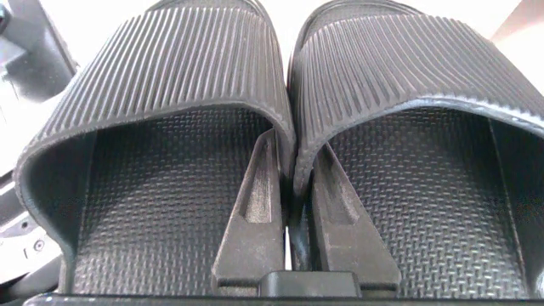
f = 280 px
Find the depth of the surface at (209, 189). 11.8 centimeters
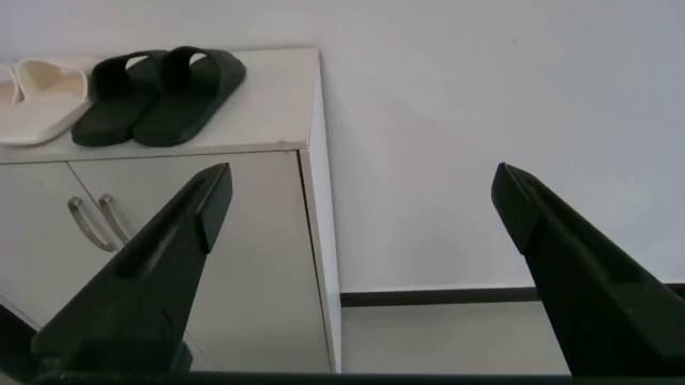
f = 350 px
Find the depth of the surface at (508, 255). 119.6 centimeters
